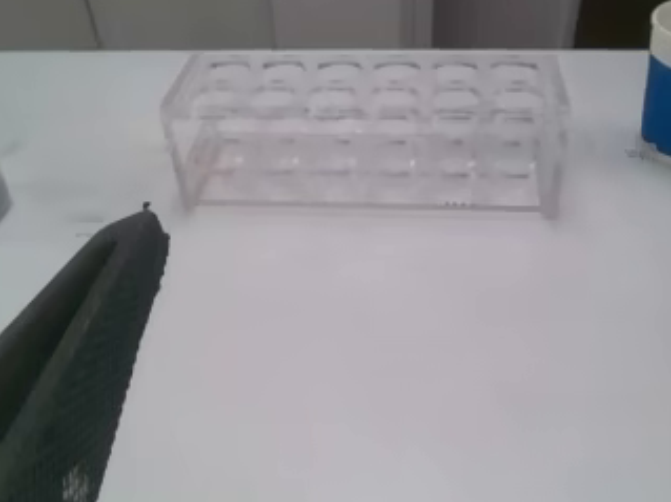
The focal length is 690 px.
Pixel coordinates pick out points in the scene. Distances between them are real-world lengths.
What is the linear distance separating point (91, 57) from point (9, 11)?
3.061ft

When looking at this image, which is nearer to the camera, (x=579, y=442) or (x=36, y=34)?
(x=579, y=442)

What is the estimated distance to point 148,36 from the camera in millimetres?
1495

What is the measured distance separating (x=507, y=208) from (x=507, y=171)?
0.024 metres

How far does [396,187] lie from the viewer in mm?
440

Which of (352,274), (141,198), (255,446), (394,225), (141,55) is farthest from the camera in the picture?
(141,55)

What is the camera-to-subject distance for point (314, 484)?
28.8 cm

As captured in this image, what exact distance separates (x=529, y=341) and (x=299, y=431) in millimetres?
123

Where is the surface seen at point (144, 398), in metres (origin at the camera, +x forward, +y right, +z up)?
(0.332, -0.092, -0.071)

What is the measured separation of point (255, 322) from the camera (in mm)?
365

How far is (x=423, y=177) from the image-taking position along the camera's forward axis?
43.1cm

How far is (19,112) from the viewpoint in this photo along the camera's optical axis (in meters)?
0.573

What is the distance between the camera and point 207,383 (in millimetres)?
335

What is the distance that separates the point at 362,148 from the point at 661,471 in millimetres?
240

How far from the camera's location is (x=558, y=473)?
0.281 meters

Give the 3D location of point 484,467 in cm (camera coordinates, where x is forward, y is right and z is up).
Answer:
(28.7, 6.4, -9.3)

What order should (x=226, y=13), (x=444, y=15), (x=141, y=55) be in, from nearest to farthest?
(x=141, y=55), (x=444, y=15), (x=226, y=13)

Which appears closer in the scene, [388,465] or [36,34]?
[388,465]

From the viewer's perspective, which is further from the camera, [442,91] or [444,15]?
[444,15]

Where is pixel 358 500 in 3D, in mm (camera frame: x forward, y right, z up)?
(280, 10, -104)

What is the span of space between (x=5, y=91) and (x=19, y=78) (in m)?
0.025

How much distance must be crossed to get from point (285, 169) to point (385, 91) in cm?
8.1

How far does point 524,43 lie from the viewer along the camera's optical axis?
1.267 m
